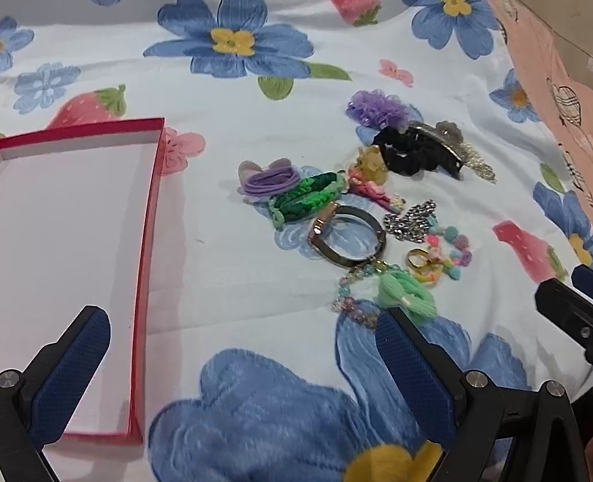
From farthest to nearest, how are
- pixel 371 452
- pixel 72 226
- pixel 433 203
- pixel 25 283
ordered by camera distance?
pixel 433 203 → pixel 72 226 → pixel 25 283 → pixel 371 452

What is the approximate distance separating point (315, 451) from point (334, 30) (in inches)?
25.60

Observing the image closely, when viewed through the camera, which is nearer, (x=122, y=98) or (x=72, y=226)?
(x=72, y=226)

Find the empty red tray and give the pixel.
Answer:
(147, 208)

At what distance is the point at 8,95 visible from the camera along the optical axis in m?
0.30

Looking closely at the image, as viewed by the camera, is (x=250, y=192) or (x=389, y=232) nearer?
(x=250, y=192)

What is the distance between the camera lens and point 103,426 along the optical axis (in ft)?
0.42

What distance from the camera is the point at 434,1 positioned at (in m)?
0.53

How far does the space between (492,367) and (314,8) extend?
24.67 inches

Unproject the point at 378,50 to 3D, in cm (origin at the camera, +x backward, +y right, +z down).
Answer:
(-55.9, 17.9, -37.2)

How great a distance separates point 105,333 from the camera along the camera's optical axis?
9.5 cm

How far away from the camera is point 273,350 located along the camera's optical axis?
17.9 cm

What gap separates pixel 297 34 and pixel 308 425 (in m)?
0.58

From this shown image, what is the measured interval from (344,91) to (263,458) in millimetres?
453

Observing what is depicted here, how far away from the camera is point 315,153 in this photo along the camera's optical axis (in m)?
0.32

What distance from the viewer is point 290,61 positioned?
0.46 m

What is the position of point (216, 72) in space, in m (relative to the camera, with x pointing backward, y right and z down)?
(-0.391, -0.103, -0.229)

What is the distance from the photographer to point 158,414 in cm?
13.9
